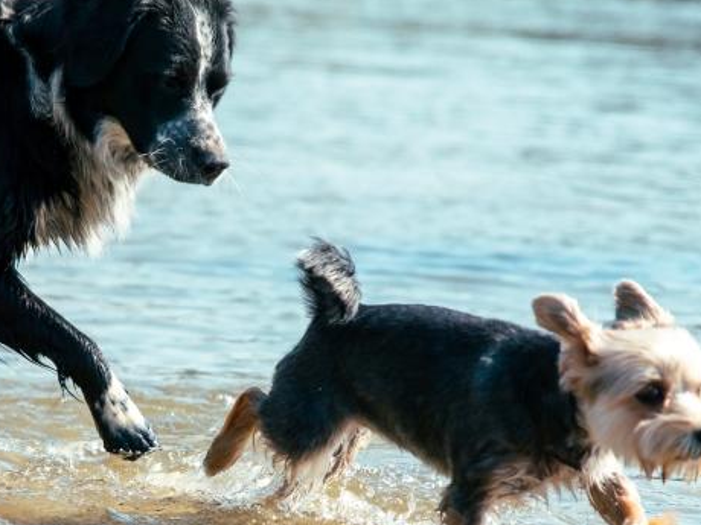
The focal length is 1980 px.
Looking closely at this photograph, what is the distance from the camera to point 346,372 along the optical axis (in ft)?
20.2

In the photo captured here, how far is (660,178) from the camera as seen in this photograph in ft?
46.4

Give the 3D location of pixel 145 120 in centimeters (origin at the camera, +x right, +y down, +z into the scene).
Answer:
(-66, -45, 634)

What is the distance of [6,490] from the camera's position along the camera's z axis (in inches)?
243

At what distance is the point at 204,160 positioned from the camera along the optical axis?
6202 millimetres

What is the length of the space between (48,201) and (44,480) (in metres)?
0.93

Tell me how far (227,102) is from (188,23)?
10155mm

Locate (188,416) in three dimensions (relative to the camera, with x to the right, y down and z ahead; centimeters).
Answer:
(-60, 57, 734)

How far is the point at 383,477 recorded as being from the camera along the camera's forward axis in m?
6.93

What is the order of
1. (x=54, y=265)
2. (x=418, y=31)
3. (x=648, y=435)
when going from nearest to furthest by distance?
(x=648, y=435) < (x=54, y=265) < (x=418, y=31)

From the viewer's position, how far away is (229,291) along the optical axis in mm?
9643

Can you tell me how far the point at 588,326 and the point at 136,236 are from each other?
18.8 ft

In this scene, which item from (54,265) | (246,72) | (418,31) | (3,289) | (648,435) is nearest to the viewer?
(648,435)

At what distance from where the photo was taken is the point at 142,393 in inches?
299

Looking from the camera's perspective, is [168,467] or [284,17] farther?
[284,17]

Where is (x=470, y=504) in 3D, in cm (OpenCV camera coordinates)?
(34, 69, 564)

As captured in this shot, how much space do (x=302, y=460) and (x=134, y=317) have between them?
2831 mm

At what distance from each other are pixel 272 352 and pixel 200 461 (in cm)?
166

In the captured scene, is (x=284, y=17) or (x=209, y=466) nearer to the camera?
(x=209, y=466)

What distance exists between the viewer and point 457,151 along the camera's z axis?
583 inches

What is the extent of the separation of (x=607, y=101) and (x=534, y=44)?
5.72 meters

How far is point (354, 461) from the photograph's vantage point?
6880 millimetres

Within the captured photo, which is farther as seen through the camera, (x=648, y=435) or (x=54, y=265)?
(x=54, y=265)
